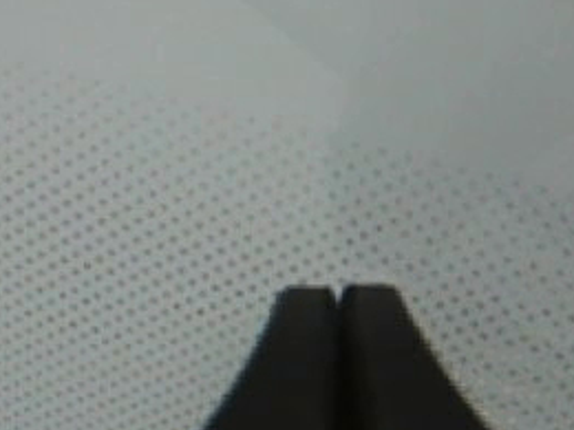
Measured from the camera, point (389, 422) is 9.0 cm away.
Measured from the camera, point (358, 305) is 11.2 cm away.
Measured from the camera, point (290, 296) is 11.6 cm away.
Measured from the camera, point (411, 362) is 9.9 cm away.
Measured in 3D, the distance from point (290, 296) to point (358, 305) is 0.8 cm.
